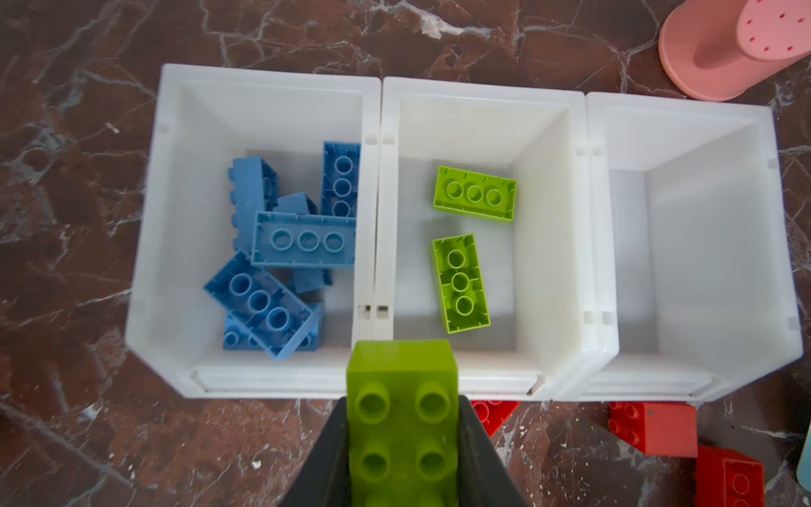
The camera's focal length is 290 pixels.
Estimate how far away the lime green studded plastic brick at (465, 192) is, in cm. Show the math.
True size ≈ 6.4 cm
Opposite edges: (436, 187), (514, 202)
Size in pixels = √((514 - 436)² + (202 - 187)²) = 79 px
Distance = focal length × true size / size in pixels = 290 × 6.4 / 79 = 23.5 cm
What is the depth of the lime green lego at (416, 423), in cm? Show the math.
True size ≈ 2.9 cm
Opposite edges: (348, 424), (457, 423)
Size in pixels = √((457 - 348)² + (424 - 423)²) = 109 px
Distance = focal length × true size / size in pixels = 290 × 2.9 / 109 = 7.7 cm
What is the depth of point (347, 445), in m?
0.079
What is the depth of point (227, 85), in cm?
15.8
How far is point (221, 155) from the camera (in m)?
0.192
